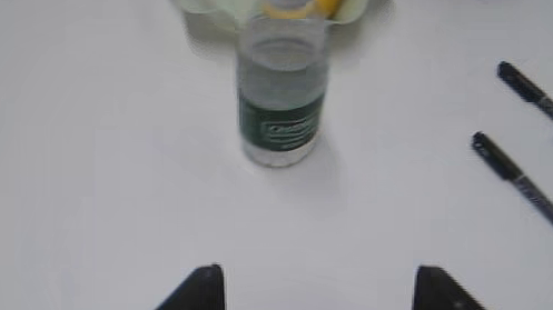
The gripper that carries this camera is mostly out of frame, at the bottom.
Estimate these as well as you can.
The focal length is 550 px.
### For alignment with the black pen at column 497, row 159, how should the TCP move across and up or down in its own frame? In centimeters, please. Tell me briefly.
You'd move 15 centimeters right and 8 centimeters down.

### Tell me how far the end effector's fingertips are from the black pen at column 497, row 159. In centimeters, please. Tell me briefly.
35 centimeters away.

